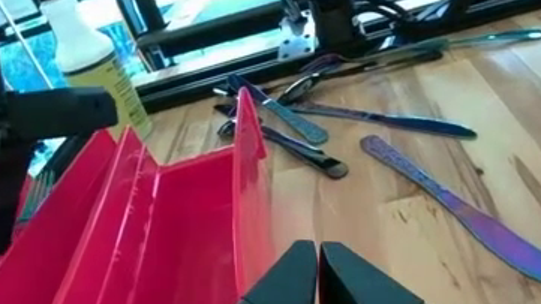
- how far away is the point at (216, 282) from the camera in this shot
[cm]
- 35.9 cm.
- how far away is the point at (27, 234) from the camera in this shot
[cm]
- 29.9 cm.
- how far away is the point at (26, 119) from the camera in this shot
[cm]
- 28.4 cm.
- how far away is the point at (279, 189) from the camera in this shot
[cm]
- 44.3 cm.
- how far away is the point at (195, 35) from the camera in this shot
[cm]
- 116.7 cm.
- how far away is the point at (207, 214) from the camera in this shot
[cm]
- 43.0 cm.
